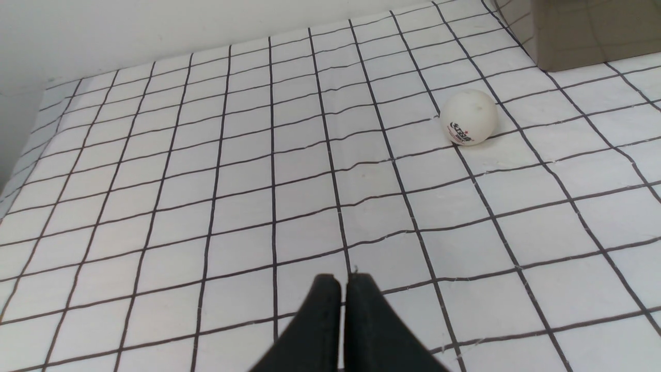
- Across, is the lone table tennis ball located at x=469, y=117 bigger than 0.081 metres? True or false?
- False
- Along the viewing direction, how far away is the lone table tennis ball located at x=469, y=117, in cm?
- 32.0 centimetres
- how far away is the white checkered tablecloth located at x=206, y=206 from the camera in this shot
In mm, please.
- 348 millimetres
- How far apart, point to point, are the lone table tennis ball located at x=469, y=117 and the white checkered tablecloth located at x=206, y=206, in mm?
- 199 millimetres
